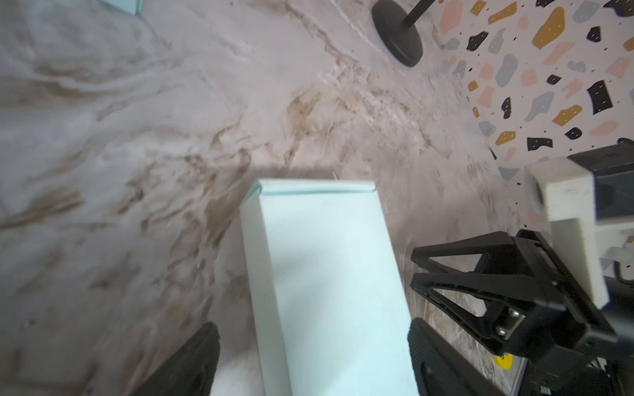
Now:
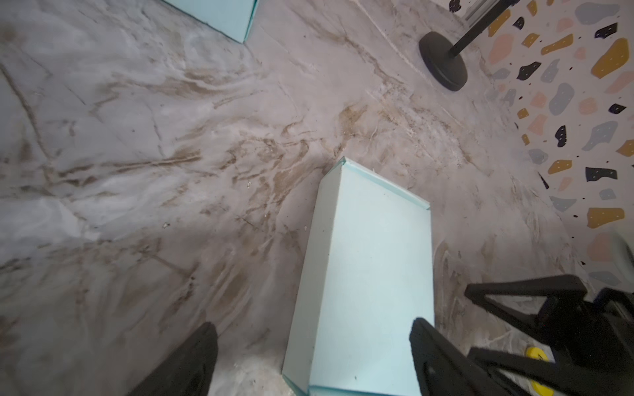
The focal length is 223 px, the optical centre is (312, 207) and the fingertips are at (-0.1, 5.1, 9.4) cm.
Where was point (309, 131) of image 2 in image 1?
[250, 136]
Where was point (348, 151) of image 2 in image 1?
[302, 154]
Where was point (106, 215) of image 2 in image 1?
out of view
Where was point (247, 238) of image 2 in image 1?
[173, 304]
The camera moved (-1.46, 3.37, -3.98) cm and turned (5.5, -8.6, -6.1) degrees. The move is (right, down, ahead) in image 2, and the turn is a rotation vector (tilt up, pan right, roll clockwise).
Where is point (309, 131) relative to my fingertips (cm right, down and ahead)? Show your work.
Match in image 1: (250, 136)
Lens distortion: small
Corrected for the turn = (250, 136) rotated by (-5.5, 8.6, 6.1) degrees = (292, 156)
Disparity in y = 156 - 131 = 25 px
Pixels from centre = 156 - 207 = -51 px
Depth = (focal length · move down - pixels from centre · move ahead) / disparity = (223 · 3.37 - (-51) · (-3.98)) / 25 = (751.51 - 202.98) / 25 = 548.53 / 25 = 21.9 cm
Right of the camera ≈ -0.3 cm
Down from the camera ≈ -7.1 cm
Offset = (right, down, depth) - fingertips = (-0.3, -7.1, 21.9) - (-0.1, 5.1, 9.4) = (-0.2, -12.2, 12.5) cm
If I closed now, would that point be between the fingertips? no
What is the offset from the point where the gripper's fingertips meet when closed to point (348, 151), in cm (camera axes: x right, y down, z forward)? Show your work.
Match in image 1: (302, 154)
Lens distortion: small
Corrected for the turn = (302, 154) rotated by (-5.5, 8.6, 6.1) degrees = (340, 177)
Disparity in y = 177 - 151 = 26 px
Pixels from centre = 177 - 207 = -30 px
Depth = (focal length · move down - pixels from centre · move ahead) / disparity = (223 · 3.37 - (-30) · (-3.98)) / 26 = (751.51 - 119.4) / 26 = 632.11 / 26 = 24.3 cm
Right of the camera ≈ 3.9 cm
Down from the camera ≈ -5.8 cm
Offset = (right, down, depth) - fingertips = (3.9, -5.8, 24.3) - (-0.1, 5.1, 9.4) = (4.0, -10.9, 14.9) cm
If I closed now, would that point be between the fingertips? no
